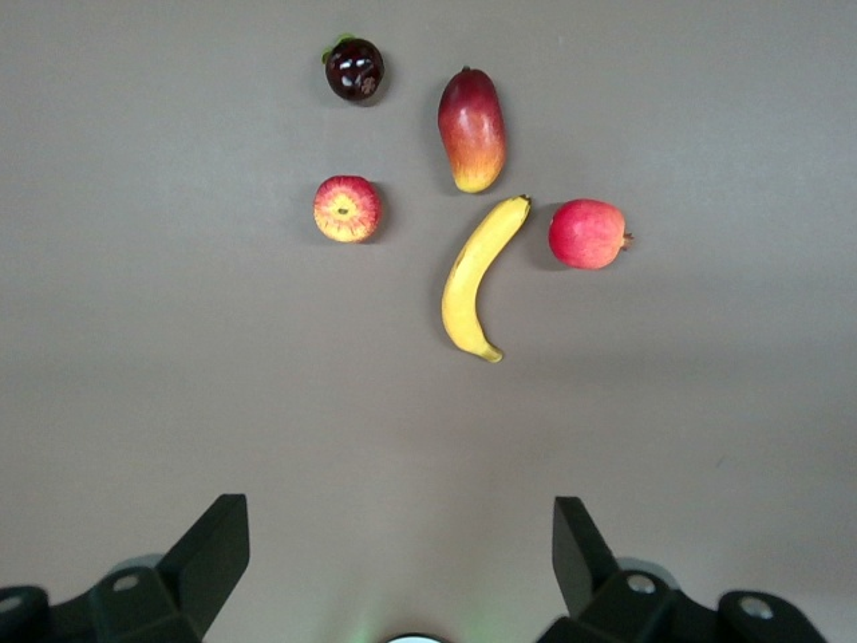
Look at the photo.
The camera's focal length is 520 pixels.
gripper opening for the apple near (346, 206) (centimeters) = 6.9
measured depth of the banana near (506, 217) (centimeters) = 56.0
